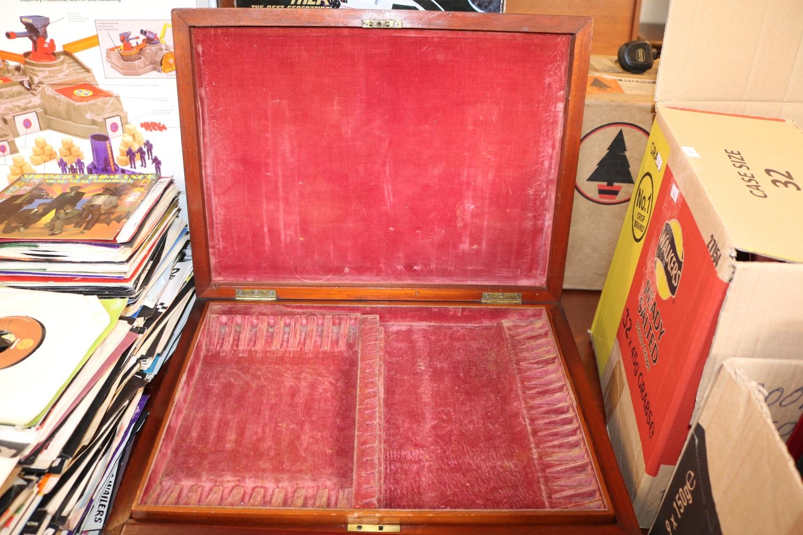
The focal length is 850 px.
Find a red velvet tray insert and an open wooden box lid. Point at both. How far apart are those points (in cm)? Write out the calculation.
Red velvet tray insert: pixel (374, 411), depth ~ 88.3 cm
Open wooden box lid: pixel (379, 151), depth ~ 92.5 cm
Offset in the image plane ~ 27.6 cm
Depth offset = 92.5 - 88.3 = 4.2 cm
Straight-line distance = sqrt(offset in the image plane**2 + depth offset**2) = sqrt(27.6**2 + 4.2**2) = 27.9 cm
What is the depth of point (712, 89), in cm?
92.6
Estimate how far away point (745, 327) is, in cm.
70.1
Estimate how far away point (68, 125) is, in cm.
100.9
